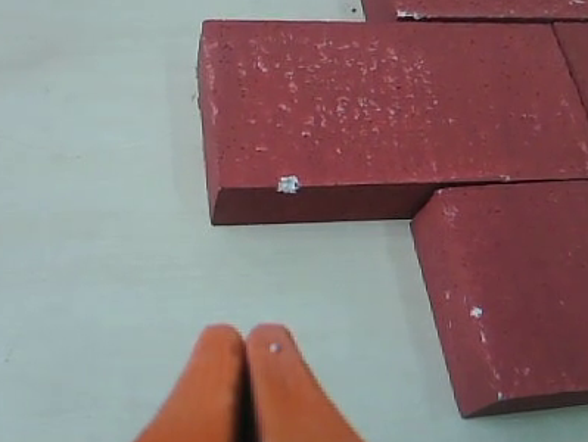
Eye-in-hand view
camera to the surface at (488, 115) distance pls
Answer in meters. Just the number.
0.453
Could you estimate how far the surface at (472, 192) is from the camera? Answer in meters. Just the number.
0.427
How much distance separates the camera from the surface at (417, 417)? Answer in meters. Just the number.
0.413
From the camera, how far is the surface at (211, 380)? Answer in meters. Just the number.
0.096
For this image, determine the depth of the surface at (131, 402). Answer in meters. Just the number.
0.382
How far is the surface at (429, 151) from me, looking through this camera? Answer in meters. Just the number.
0.433
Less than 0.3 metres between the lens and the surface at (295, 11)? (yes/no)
no
